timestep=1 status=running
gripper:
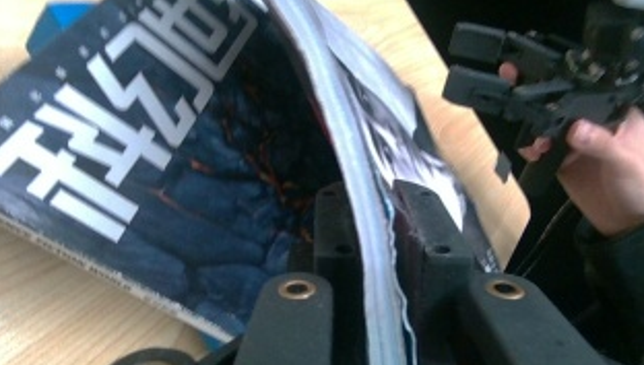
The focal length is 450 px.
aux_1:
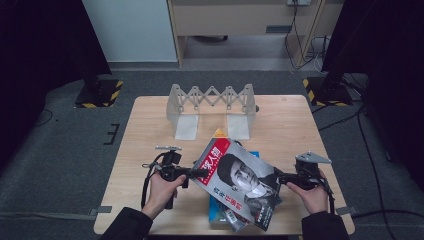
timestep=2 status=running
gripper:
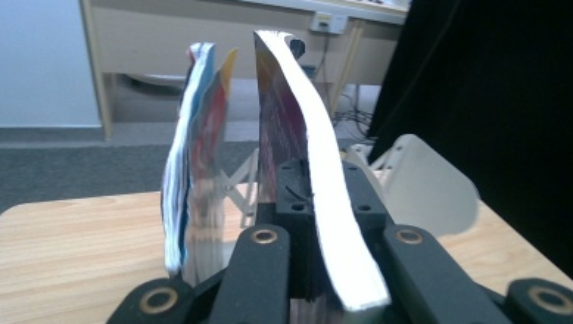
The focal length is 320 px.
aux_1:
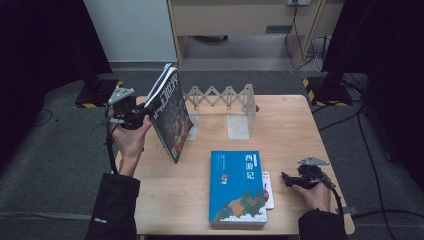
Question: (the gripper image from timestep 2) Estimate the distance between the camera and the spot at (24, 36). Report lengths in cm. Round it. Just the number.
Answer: 117

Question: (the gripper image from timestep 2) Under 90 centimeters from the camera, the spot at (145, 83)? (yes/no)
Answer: No

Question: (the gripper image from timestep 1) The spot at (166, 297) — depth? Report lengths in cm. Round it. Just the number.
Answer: 14

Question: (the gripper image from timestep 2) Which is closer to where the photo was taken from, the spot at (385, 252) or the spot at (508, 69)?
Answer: spot at (385, 252)

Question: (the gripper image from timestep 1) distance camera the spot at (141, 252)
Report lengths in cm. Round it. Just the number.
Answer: 14

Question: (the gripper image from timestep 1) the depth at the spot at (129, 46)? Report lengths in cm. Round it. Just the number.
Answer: 17

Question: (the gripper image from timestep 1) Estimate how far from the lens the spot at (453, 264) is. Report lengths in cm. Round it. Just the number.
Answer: 7

